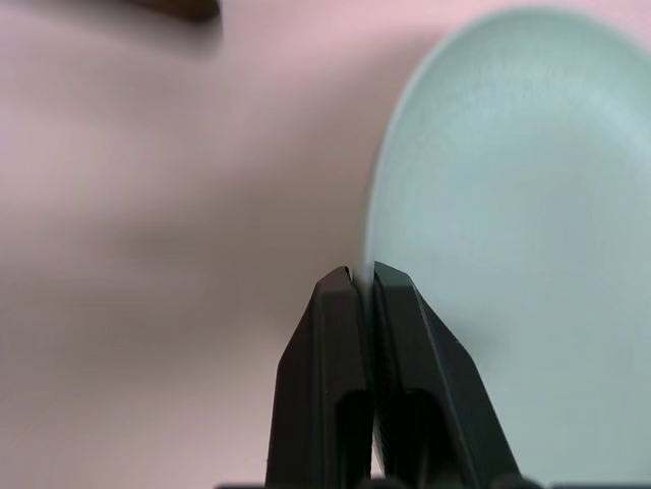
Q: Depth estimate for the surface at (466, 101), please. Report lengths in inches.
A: About 5.1 inches.
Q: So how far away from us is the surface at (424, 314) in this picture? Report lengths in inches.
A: I'd estimate 2.9 inches.
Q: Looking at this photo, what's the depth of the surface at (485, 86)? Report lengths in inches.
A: It's 5.2 inches away.
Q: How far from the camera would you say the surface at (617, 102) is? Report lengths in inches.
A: Close to 6.1 inches.
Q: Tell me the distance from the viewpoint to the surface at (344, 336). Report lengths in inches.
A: 2.7 inches, roughly.
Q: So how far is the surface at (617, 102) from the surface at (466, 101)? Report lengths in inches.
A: About 2.9 inches apart.
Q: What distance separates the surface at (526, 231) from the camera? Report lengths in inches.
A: I'd estimate 5.3 inches.
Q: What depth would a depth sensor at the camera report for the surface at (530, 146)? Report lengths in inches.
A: 5.6 inches.
